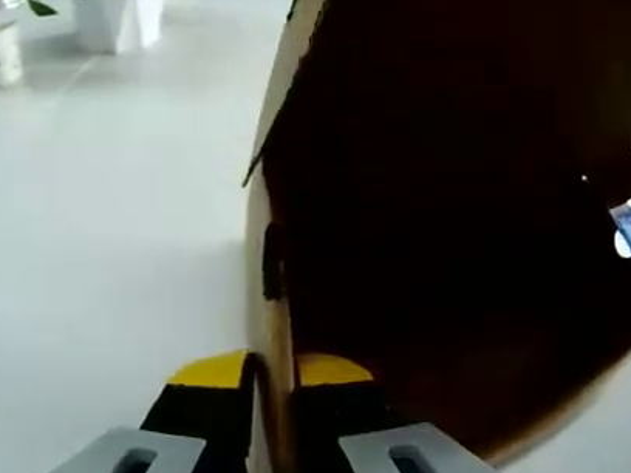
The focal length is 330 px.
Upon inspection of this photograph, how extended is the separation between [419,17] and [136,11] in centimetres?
40.3

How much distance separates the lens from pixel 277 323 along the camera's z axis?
96 millimetres

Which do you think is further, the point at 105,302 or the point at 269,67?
the point at 269,67

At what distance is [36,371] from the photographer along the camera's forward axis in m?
0.12

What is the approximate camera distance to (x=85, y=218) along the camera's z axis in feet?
0.61

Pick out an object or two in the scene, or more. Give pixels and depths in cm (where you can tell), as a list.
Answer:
- small white cup (2, 54)
- white table (14, 255): 15.1 cm

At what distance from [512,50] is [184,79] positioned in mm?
338

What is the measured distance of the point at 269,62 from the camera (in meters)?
0.40

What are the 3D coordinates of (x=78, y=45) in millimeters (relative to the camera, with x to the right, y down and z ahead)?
(-369, -299, 349)

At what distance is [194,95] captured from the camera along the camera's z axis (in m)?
0.31

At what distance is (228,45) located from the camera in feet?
1.37

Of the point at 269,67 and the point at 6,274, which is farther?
the point at 269,67

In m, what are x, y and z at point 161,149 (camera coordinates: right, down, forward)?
(-0.129, -0.073, 0.247)

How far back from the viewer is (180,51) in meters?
0.38

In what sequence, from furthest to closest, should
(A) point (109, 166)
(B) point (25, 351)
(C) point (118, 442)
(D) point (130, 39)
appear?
(D) point (130, 39) > (A) point (109, 166) > (B) point (25, 351) > (C) point (118, 442)

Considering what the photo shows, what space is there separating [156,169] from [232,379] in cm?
20.0

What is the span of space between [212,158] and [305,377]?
0.21 meters

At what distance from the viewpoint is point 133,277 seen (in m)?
0.17
